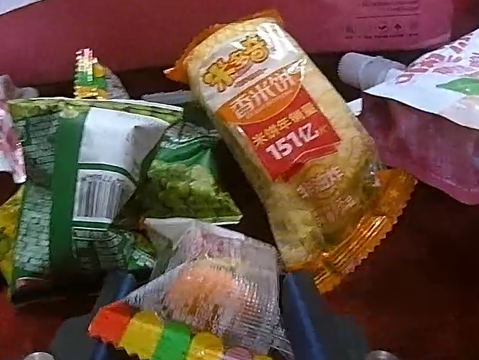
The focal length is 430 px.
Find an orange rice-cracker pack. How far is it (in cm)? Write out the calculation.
Location: (305, 153)
Edges: (247, 177), (342, 98)
Size in the image = √((342 - 247)² + (177 - 98)²) = 124 px
True size ≈ 3.9 cm
Distance = focal length × true size / size in the image = 430 × 3.9 / 124 = 13.5 cm
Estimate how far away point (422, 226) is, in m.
0.124
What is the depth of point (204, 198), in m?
0.141
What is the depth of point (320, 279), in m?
0.120
